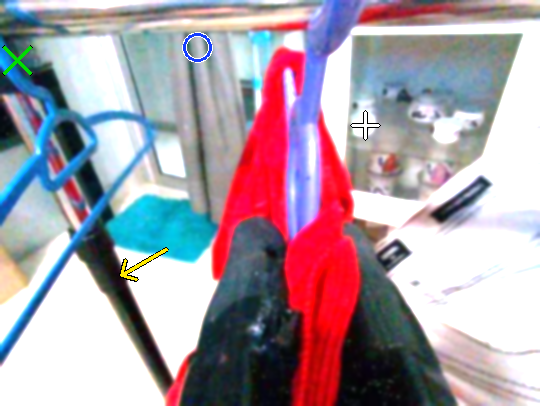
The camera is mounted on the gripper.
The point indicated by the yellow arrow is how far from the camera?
12.8 inches
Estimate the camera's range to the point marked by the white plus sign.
26.5 inches
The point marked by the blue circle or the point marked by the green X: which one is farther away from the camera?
the point marked by the blue circle
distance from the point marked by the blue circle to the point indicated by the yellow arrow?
28.8 inches
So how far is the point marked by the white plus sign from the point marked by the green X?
22.9 inches
